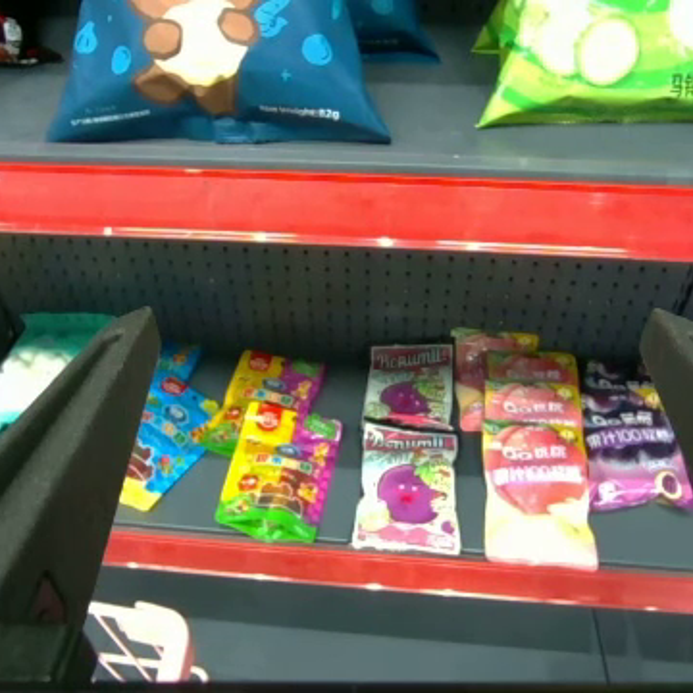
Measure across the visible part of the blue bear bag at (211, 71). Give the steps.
Actual span ≈ 17.2 cm
Endpoints: (72, 71), (360, 71)
Apparent span = 360 - 72 = 288 px
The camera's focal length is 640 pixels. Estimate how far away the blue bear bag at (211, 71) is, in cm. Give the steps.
Depth = focal length × actual span / apparent span = 640 × 17.2 / 288 = 38.2 cm
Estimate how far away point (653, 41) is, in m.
0.384
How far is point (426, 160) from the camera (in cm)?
37.1
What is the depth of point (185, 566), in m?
0.680
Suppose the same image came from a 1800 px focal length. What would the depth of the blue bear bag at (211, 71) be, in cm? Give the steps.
Depth = focal length × actual span / apparent span = 1800 × 17.2 / 288 = 107.5 cm
